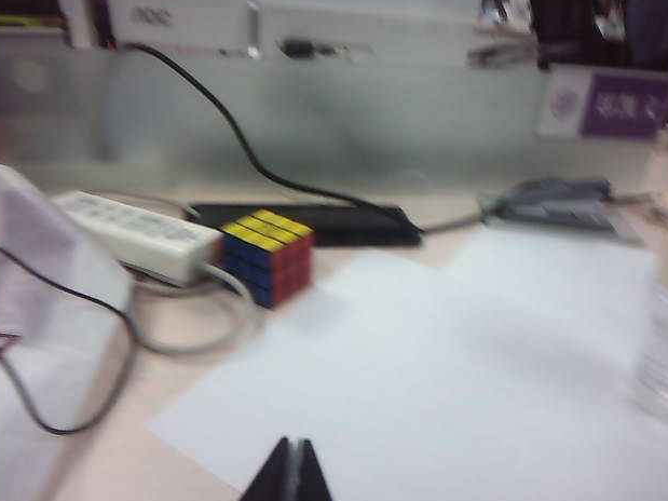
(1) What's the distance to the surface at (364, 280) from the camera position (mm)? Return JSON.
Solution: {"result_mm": 467}
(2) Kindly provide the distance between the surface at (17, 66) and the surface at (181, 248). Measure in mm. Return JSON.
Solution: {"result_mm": 312}
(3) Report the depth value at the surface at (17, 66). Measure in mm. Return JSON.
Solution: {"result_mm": 528}
